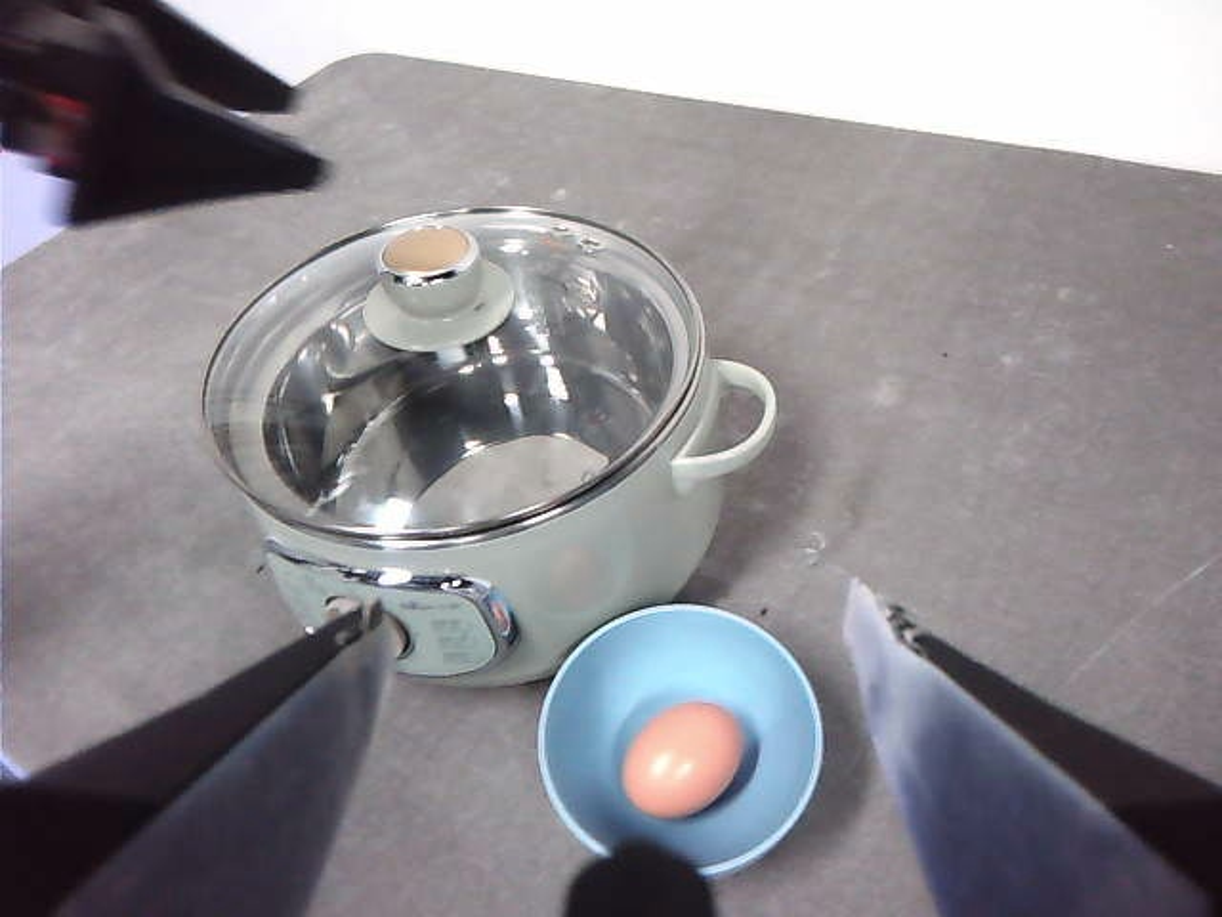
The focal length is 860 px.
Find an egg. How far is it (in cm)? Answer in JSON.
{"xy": [682, 759], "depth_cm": 37.5}
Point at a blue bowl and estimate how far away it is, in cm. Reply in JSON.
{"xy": [575, 734], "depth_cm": 39.4}
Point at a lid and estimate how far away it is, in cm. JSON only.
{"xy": [575, 365], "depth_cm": 50.0}
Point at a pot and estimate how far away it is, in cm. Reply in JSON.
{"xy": [631, 537], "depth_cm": 38.3}
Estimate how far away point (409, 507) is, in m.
0.494
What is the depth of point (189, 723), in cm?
8.9
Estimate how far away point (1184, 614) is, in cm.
43.2
